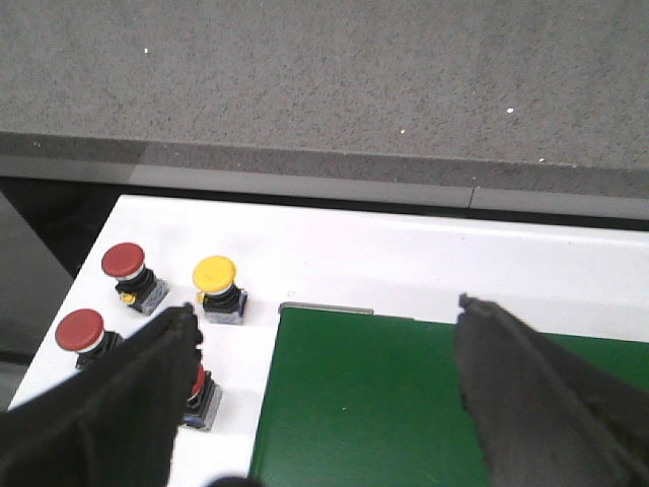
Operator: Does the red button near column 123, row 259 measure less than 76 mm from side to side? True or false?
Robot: true
